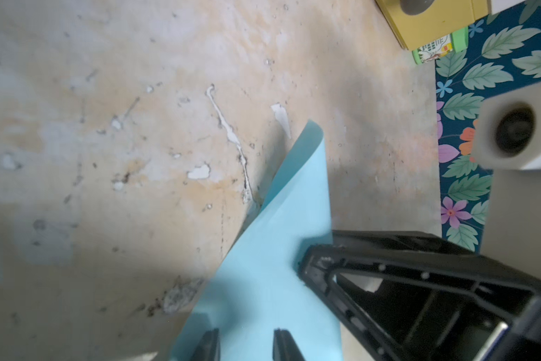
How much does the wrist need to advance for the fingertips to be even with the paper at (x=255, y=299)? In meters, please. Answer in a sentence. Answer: Along the gripper's pointing direction, the paper at (x=255, y=299) lies ahead of the fingertips by 0.017 m.
